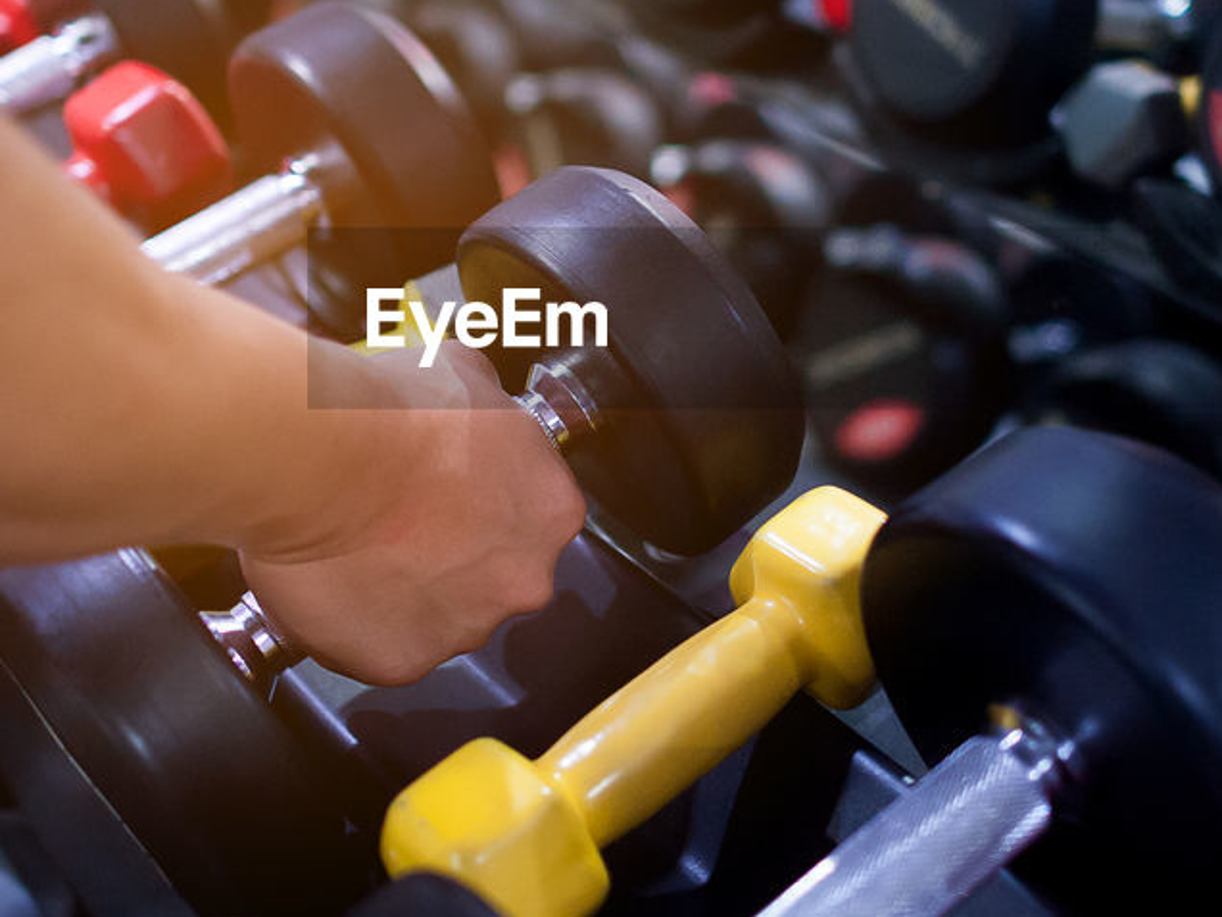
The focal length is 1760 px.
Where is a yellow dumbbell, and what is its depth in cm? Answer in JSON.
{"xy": [650, 729], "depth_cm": 44.9}
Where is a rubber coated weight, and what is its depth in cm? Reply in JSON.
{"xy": [1134, 671], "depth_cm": 39.1}
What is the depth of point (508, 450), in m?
0.468
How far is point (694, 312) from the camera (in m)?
0.488
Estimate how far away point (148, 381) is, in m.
0.349
